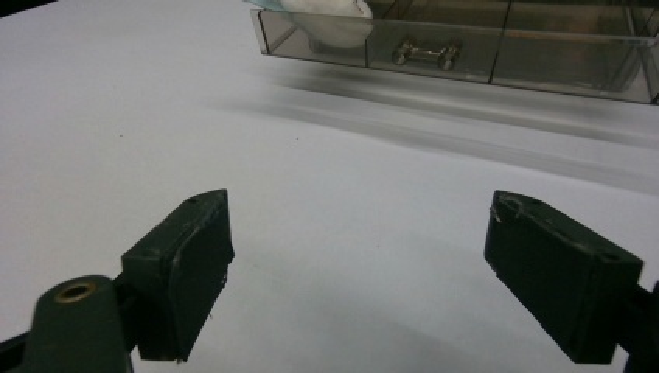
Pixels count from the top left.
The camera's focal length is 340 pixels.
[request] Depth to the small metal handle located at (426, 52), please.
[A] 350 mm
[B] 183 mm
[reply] B
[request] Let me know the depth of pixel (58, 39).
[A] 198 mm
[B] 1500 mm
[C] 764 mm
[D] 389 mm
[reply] D
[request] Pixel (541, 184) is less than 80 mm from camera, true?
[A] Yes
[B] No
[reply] B
